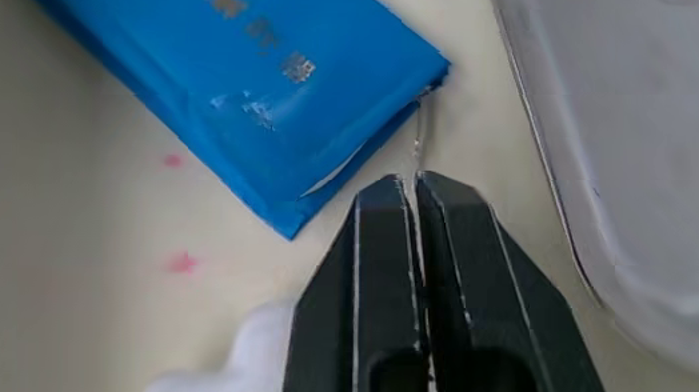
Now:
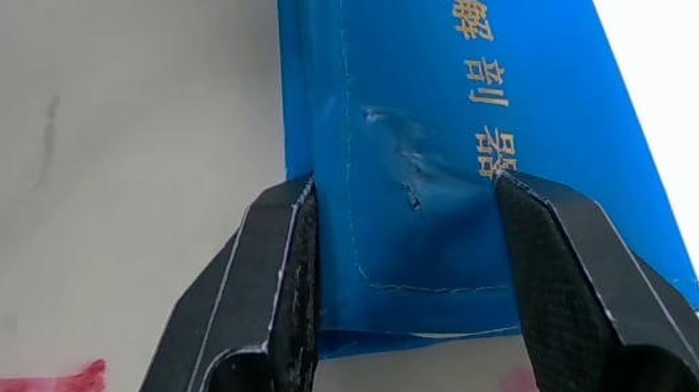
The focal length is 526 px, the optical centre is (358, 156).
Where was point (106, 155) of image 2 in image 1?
out of view
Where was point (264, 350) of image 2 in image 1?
on the gripper
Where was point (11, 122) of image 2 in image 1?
out of view
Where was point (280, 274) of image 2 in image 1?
on the gripper
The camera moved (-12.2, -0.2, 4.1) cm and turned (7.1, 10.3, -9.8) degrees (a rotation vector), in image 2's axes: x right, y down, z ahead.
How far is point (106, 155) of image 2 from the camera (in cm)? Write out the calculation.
Same point in image 1: out of view, so can't triangulate
Depth ≈ 9.9 cm
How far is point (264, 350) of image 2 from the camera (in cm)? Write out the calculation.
Same point in image 1: it moves with the camera, so can't triangulate
Depth ≈ 5.7 cm
